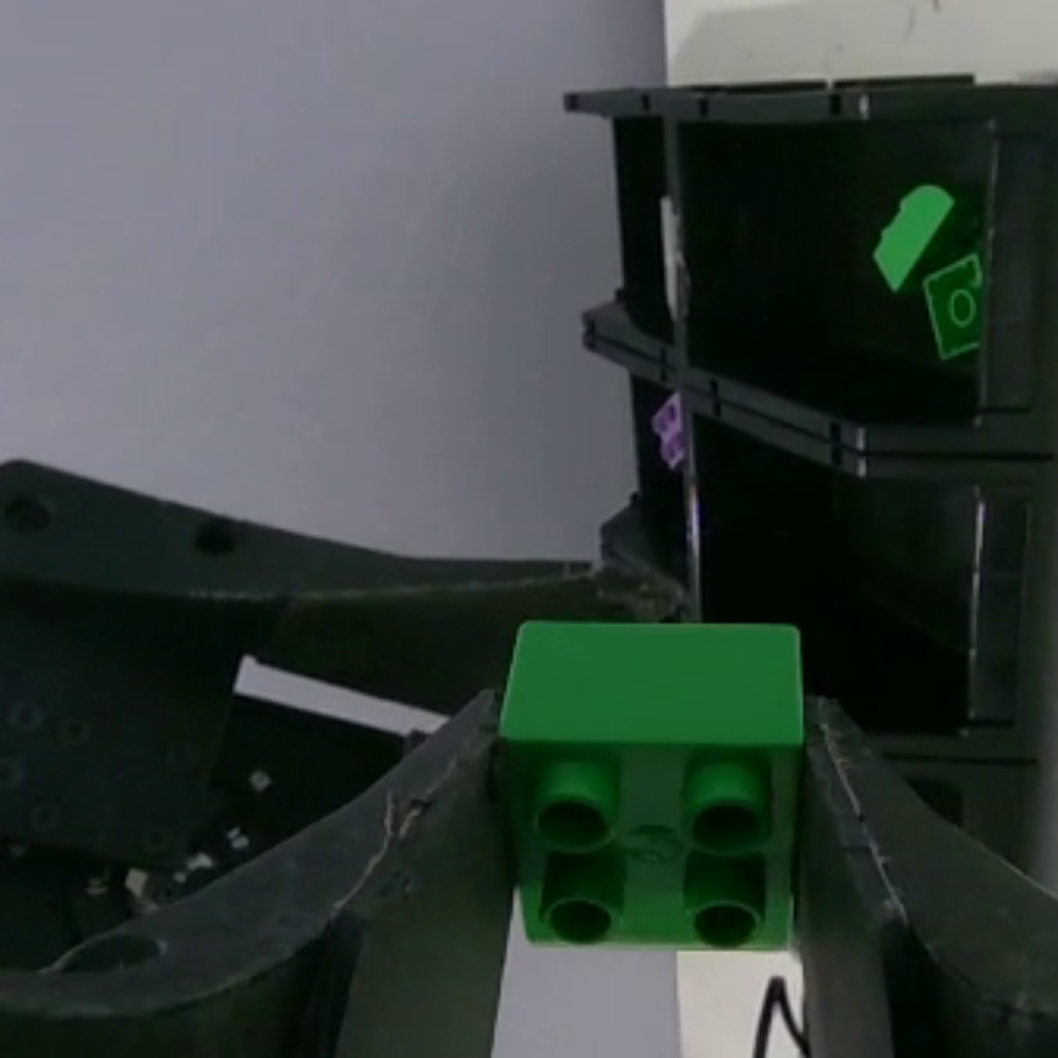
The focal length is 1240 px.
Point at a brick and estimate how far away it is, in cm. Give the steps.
Pixel: (653, 820)
Edges: (650, 945), (654, 624)
Size in pixels = √((654 − 650)² + (945 − 624)²) = 321 px
Actual size ≈ 3.8 cm
Depth = focal length × actual size ÷ size in pixels = 1240 × 3.8 ÷ 321 = 14.7 cm
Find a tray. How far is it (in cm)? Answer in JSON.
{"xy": [836, 442], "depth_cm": 44.7}
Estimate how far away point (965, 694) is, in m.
0.499
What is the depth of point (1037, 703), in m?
0.468
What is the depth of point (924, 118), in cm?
39.3
